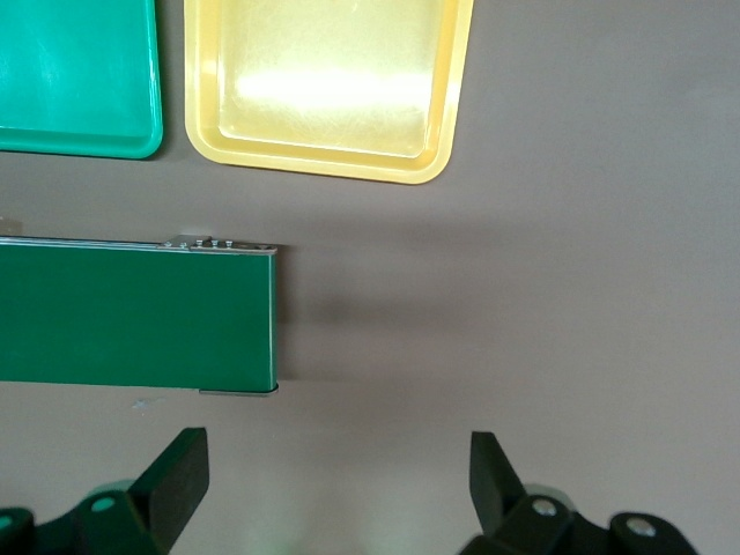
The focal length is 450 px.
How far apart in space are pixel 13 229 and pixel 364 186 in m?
0.40

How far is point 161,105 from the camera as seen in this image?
45.8 cm

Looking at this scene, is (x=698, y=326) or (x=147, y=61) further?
(x=698, y=326)

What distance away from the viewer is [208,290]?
446mm

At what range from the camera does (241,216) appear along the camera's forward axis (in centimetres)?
49.4

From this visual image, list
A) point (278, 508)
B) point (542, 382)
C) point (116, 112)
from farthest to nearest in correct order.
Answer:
1. point (278, 508)
2. point (542, 382)
3. point (116, 112)

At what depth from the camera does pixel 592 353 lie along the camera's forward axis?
54.7cm

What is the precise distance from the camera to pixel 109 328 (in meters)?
0.45

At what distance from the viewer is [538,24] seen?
44.2 centimetres

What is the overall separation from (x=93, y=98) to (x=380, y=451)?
0.52m

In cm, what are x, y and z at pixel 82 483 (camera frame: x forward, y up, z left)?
(59.3, -27.4, 38.9)

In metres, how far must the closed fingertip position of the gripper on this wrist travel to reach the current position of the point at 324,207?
0.36

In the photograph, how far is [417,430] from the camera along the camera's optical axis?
1.886 feet

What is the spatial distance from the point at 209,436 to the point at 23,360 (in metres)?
0.22

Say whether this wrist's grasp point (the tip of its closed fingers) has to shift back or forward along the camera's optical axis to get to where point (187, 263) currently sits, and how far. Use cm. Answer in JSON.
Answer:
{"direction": "forward", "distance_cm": 27.3}

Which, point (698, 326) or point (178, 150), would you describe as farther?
point (698, 326)

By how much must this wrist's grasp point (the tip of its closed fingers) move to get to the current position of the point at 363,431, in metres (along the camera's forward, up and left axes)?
(0.411, -0.136, 0.001)

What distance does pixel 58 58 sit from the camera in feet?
1.45

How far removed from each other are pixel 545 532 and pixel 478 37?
463 millimetres

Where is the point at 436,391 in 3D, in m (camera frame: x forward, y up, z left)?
(0.559, -0.140, -0.079)

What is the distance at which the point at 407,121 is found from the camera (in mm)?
467

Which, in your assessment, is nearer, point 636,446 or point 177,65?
point 177,65

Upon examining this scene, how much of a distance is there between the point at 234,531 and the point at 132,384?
0.950ft

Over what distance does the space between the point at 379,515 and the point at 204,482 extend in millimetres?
536

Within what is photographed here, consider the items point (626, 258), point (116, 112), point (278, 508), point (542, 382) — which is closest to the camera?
point (116, 112)

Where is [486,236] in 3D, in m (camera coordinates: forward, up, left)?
(0.503, 0.048, -0.127)

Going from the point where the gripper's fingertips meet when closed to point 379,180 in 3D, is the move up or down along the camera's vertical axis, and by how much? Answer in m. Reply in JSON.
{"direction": "up", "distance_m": 0.166}
